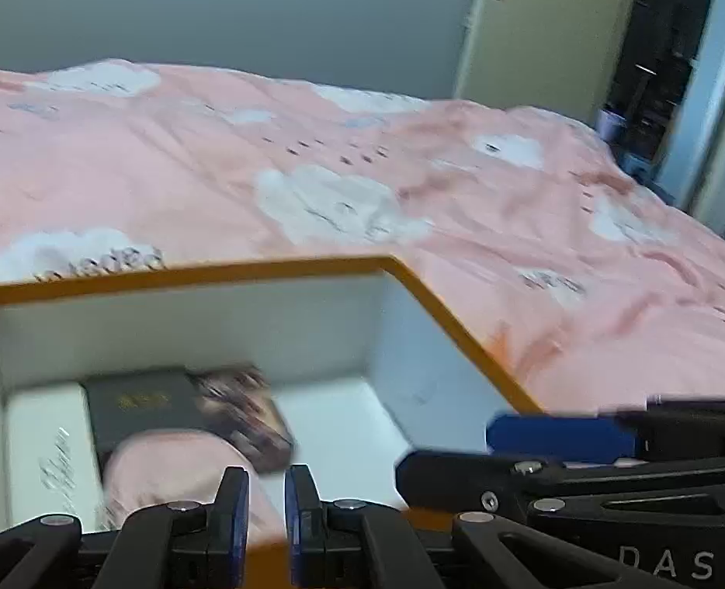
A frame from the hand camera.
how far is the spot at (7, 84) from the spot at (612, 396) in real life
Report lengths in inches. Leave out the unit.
40.0
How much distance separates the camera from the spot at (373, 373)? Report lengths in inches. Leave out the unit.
17.5
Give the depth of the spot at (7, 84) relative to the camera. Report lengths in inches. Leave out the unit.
32.6
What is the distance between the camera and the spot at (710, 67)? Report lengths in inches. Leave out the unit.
100.0
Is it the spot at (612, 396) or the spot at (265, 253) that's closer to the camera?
spot at (612, 396)
